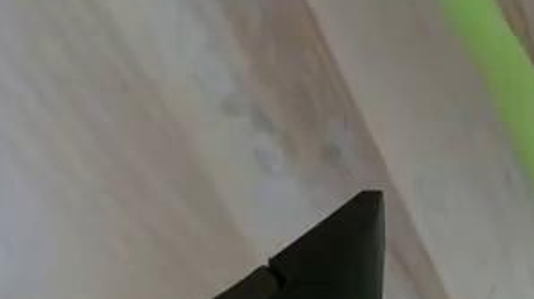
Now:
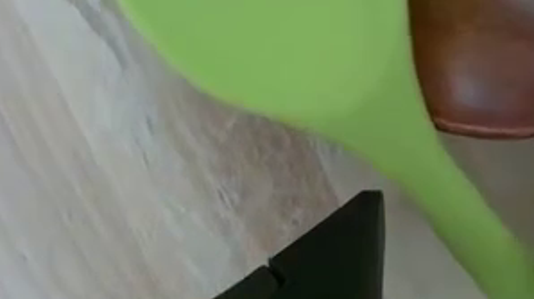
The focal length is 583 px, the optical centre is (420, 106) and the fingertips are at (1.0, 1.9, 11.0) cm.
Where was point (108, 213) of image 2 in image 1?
[89, 5]
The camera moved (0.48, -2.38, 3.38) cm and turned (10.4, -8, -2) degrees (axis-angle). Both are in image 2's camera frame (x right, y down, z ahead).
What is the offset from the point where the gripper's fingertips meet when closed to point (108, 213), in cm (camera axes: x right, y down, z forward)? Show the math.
Match in image 1: (89, 5)
Lens distortion: small
Corrected for the turn = (89, 5) rotated by (-10.4, 8, 2) degrees = (195, 106)
Disparity in y = 106 - 213 = -107 px
Pixels from centre = 106 - 106 = 0 px
Depth = (focal length · move down - pixels from centre · move ahead) / disparity = (583 · (-2.38) - 0 · 3.38) / (-107) = (-1387.54 - 0) / (-107) = -1387.54 / (-107) = 13.0 cm
Right of the camera = (x - centre x) · depth / focal length = (108 - 420) · 13.0 / 583 = -7.0 cm
Down from the camera = (y - centre y) · depth / focal length = (213 - 106) · 13.0 / 583 = 2.4 cm
From the fingertips = (right, down, depth) - fingertips = (-7.0, 2.4, 13.0) - (1.0, 1.9, 11.0) = (-8.0, 0.5, 2.0) cm
Between the fingers? no
